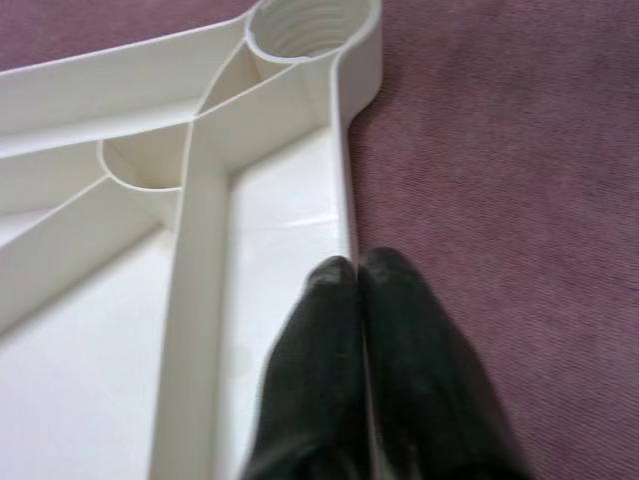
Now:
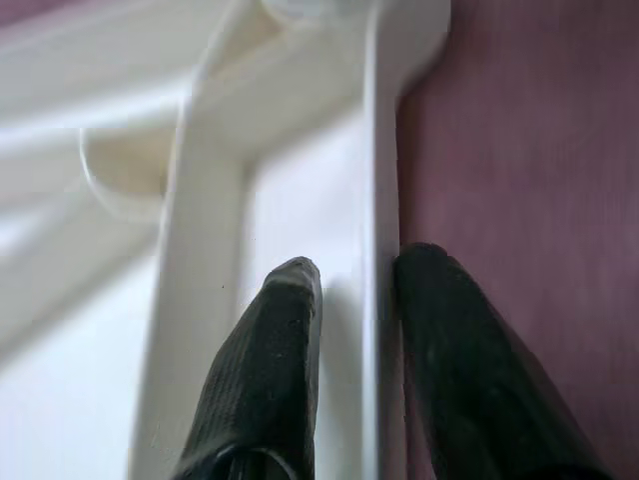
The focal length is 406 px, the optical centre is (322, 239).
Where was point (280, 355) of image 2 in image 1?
on the gripper
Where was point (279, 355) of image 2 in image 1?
on the gripper
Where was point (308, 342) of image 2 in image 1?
on the gripper
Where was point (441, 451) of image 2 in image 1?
on the gripper
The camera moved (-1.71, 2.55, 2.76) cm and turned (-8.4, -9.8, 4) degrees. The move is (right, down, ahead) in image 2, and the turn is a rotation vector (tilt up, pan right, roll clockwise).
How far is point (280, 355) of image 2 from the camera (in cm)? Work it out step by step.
In image 1: it moves with the camera, so can't triangulate
Depth by eye ≈ 6.3 cm
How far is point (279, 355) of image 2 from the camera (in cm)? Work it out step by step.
In image 1: it moves with the camera, so can't triangulate
Depth by eye ≈ 6.3 cm
